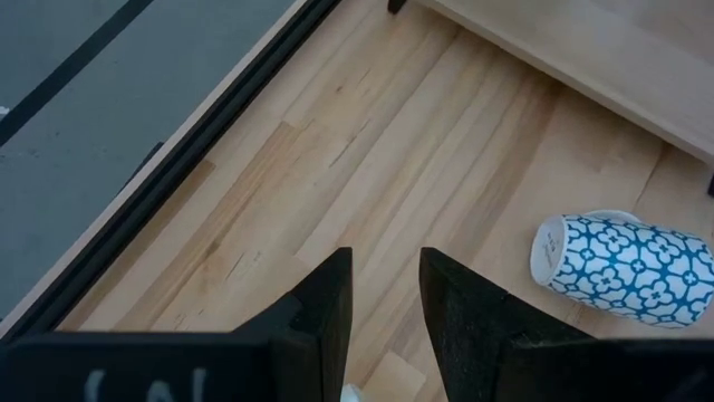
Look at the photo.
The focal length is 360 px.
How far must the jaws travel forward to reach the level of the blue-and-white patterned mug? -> 14.4 cm
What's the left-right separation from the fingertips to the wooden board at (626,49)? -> 25.7 cm right
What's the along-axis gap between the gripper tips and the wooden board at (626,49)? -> 29.6 cm
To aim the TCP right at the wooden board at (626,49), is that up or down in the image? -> Up
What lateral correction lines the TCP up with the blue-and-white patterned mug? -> 19.6 cm right
